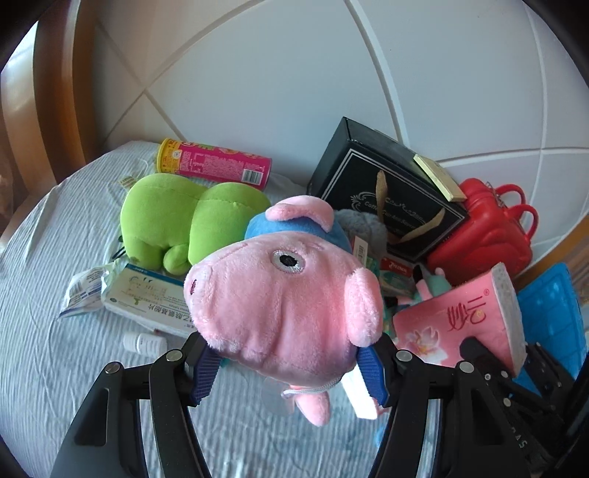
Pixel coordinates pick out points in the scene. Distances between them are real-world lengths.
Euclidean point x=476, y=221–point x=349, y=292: 40.6 centimetres
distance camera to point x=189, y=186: 24.9 centimetres
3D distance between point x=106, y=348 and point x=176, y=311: 12.0 centimetres
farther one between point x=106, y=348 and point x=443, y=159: Point x=443, y=159
